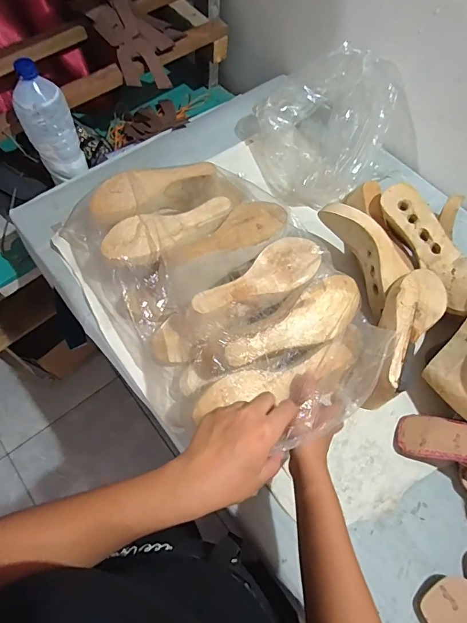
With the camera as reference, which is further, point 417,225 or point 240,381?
point 417,225

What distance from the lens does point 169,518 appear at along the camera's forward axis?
1.013 ft

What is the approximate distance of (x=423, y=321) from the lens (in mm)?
555

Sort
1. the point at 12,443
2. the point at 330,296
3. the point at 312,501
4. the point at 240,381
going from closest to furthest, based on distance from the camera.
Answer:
the point at 312,501 → the point at 240,381 → the point at 330,296 → the point at 12,443

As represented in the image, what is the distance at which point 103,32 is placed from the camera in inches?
33.02

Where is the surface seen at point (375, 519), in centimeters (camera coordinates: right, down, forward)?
(18.7, 27.2, 52.1)

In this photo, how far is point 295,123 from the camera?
807 mm

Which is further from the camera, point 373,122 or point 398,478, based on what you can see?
point 373,122

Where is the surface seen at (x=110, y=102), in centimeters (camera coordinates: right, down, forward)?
(-31.6, -53.7, 102.1)

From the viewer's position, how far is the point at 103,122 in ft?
3.451

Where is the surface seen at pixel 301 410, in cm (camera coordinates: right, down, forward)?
(7.2, 10.5, 42.4)

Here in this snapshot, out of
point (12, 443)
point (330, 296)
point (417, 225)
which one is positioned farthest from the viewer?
point (12, 443)

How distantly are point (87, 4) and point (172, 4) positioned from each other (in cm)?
22.3

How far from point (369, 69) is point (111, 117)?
0.640 metres

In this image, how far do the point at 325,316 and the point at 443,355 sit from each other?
0.185 meters

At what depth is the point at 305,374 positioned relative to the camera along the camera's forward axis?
1.604ft

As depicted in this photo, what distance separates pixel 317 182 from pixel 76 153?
467 mm

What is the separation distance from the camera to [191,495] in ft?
1.029

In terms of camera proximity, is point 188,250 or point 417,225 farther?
point 417,225

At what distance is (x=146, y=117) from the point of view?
39.99 inches

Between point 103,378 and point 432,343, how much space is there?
1075mm

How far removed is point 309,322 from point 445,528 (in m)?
0.334

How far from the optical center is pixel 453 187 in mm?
783
